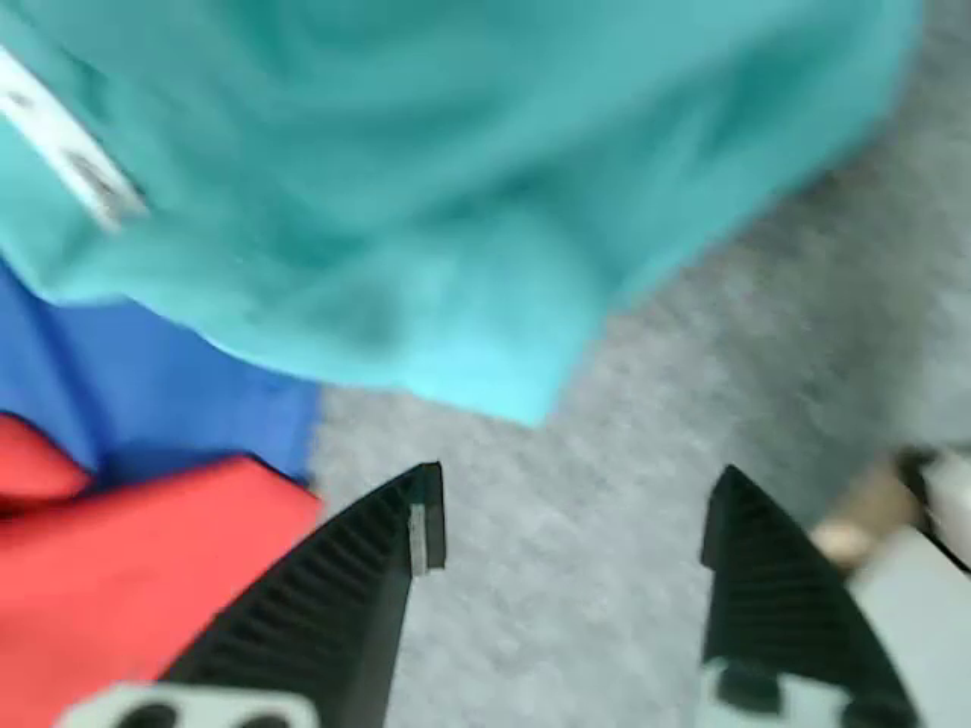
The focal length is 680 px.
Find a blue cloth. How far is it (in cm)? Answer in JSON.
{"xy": [140, 398], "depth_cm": 16.3}
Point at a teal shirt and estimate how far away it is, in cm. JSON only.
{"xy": [413, 196], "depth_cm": 15.4}
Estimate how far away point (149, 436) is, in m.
0.167
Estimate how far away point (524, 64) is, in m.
0.145
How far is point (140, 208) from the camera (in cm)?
14.7
